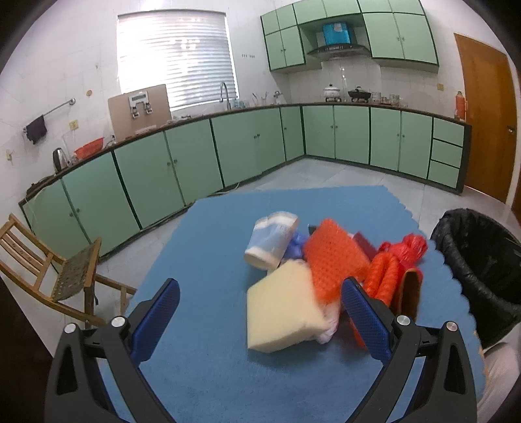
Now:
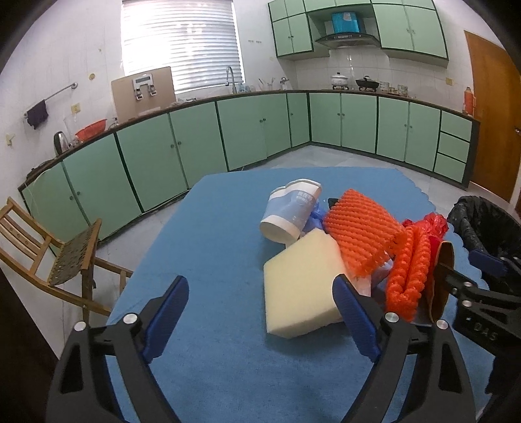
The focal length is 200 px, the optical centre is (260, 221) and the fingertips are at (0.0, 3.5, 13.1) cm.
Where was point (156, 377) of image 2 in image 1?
[147, 379]
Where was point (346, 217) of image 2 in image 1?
[320, 248]
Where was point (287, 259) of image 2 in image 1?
[267, 285]
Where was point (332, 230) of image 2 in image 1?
[308, 258]
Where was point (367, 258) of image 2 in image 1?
[331, 288]
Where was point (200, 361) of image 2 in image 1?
[192, 371]
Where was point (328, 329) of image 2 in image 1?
[303, 345]
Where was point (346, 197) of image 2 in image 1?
[323, 227]
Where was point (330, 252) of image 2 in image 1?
[302, 281]
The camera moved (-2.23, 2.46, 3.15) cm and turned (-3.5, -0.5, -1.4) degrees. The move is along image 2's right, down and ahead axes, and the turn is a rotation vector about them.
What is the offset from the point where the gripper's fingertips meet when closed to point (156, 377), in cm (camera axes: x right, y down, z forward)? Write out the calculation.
In image 1: (147, 379)
Lens distortion: too large to triangulate
Estimated depth ~ 13.8 cm
Right of the camera ~ -10.8 cm
Down from the camera ~ 16.2 cm
From the fingertips = (right, down, depth) - fingertips = (-10.8, 16.2, 13.8) - (0.0, 3.5, 13.1) = (-10.8, 12.7, 0.7) cm
Between the fingers? no
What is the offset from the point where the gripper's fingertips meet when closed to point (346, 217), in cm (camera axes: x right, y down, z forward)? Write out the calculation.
In image 1: (320, 248)
Lens distortion: too large to triangulate
Estimated depth ~ 21.8 cm
Right of the camera ~ 10.0 cm
Down from the camera ~ -0.4 cm
From the fingertips = (right, down, depth) - fingertips = (10.0, -0.4, 21.8) - (0.0, 3.5, 13.1) = (10.0, -3.9, 8.7) cm
Between the fingers? no
